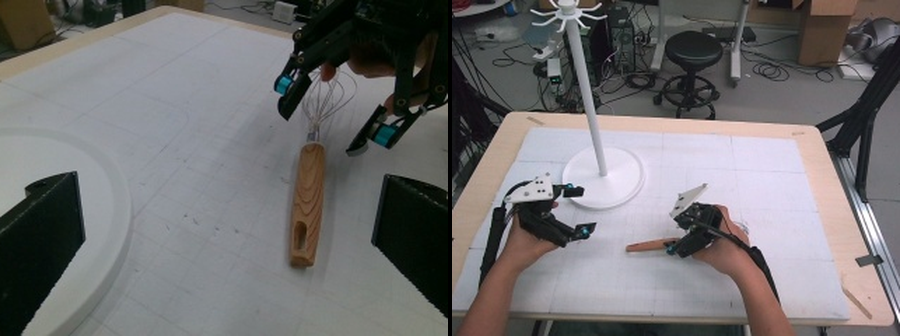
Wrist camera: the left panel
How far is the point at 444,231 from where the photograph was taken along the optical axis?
0.072m

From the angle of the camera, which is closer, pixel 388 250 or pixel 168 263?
pixel 388 250

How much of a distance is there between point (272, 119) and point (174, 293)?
22.8 cm

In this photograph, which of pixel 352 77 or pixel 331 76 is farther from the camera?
pixel 352 77

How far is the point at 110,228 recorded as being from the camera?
19.4 cm

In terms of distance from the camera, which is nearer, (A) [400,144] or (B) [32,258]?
(B) [32,258]

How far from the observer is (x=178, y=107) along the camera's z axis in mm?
343

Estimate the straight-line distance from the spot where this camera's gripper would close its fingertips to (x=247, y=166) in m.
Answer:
0.169

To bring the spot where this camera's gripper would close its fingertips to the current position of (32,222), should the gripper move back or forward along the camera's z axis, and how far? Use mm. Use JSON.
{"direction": "back", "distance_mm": 49}

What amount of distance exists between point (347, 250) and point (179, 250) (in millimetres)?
120

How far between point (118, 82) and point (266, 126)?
0.631 feet

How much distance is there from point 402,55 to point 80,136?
0.852 ft

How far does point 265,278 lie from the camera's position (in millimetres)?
198

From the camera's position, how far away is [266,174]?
0.905 feet

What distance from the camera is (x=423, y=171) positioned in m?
0.312

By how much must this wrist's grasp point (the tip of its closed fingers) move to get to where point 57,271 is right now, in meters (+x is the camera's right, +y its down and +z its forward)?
(-0.043, 0.020, -0.038)

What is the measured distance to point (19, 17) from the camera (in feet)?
5.136

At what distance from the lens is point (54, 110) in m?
0.305

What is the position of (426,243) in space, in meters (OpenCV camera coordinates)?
(0.049, 0.018, 0.077)

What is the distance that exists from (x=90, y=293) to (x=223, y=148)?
0.175 m

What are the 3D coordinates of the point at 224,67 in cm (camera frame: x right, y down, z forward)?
(0.0, -14.5, 44.3)

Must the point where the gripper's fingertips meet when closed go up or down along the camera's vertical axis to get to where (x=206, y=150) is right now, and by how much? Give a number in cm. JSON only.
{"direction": "up", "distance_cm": 2.4}

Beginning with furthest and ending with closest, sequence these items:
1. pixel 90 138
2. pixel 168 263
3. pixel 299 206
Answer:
pixel 90 138
pixel 299 206
pixel 168 263

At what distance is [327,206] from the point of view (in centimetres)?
25.5

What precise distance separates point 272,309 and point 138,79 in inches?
12.34

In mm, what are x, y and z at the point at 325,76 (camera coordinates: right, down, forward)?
(91, -83, 282)

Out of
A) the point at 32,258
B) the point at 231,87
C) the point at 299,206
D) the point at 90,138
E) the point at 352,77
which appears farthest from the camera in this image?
the point at 352,77
